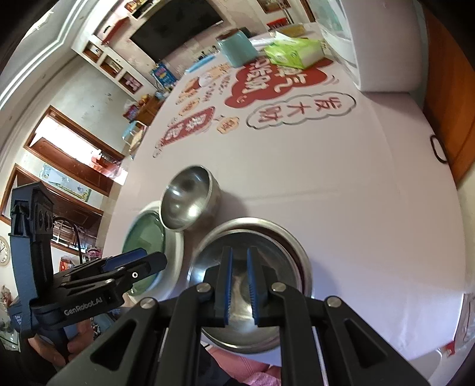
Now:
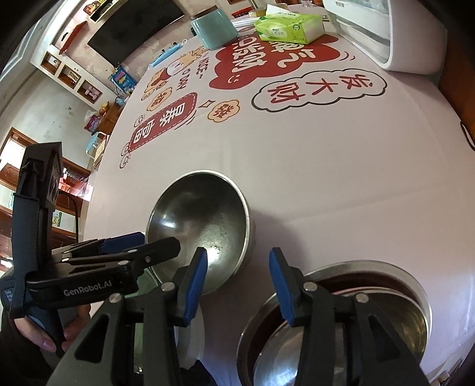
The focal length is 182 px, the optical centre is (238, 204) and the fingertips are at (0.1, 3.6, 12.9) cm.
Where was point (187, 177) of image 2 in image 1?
[189, 167]
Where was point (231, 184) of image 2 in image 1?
[208, 174]
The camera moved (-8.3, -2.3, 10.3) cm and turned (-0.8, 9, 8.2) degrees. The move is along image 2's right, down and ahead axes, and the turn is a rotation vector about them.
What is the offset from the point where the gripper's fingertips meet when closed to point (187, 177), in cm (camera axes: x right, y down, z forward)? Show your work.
Same point in image 1: (189, 167)
Lens distortion: small
Corrected for the turn = (189, 167) rotated by (0.8, -9, -8.2) degrees = (151, 172)
Parallax in x = 151 - 187 = -36 px
Pixels from centre = 151 - 238 = -87 px
Depth = (focal length × move right - pixels from centre × move ahead) / parallax = (182 × (-8.3) - (-87) × 10.3) / (-36) = (-1510.6 - (-896.1)) / (-36) = -614.5 / (-36) = 17.1 cm
Right of the camera ≈ -5.0 cm
Down from the camera ≈ -2.7 cm
From the fingertips = (right, down, depth) - fingertips = (-5.0, -2.7, 17.1) - (0.1, 3.6, 12.9) = (-5.1, -6.3, 4.2) cm
Is that point where the fingertips would close? no
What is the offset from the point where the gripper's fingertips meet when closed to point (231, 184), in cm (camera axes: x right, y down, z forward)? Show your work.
Same point in image 1: (208, 174)
Lens distortion: small
Corrected for the turn = (208, 174) rotated by (0.8, -9, -8.2) degrees = (173, 177)
Parallax in x = 173 - 231 = -58 px
Pixels from centre = 173 - 238 = -65 px
Depth = (focal length × move right - pixels from centre × move ahead) / parallax = (182 × (-8.3) - (-65) × 10.3) / (-58) = (-1510.6 - (-669.5)) / (-58) = -841.1 / (-58) = 14.5 cm
Right of the camera = (x - centre x) × depth / focal length = (231 - 238) × 14.5 / 182 = -0.6 cm
Down from the camera = (y - centre y) × depth / focal length = (184 - 204) × 14.5 / 182 = -1.6 cm
From the fingertips = (right, down, depth) - fingertips = (-0.6, -1.6, 14.5) - (0.1, 3.6, 12.9) = (-0.7, -5.2, 1.6) cm
Is that point where the fingertips would close? no
